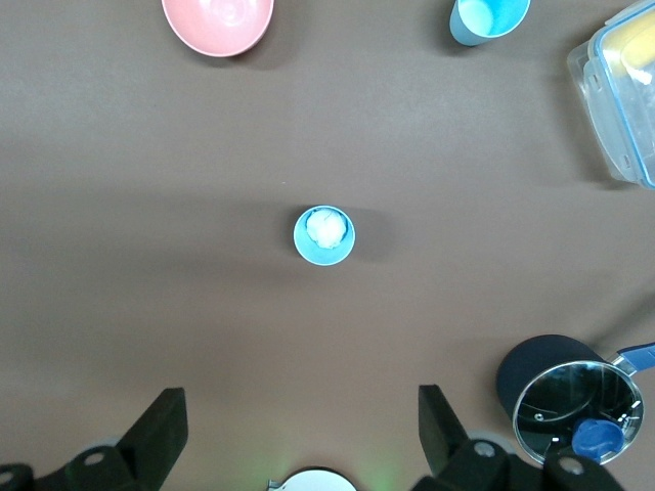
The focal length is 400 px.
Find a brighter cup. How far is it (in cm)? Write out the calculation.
Location: (478, 20)
Edge pixels: (450, 23), (519, 23)
Apparent span = 519 − 450 = 69 px
Actual span ≈ 7.8 cm
Distance = focal length × actual span ÷ apparent span = 400 × 7.8 ÷ 69 = 45.2 cm
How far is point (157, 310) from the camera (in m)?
0.623
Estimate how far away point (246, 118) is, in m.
0.543
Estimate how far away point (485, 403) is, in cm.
62.9
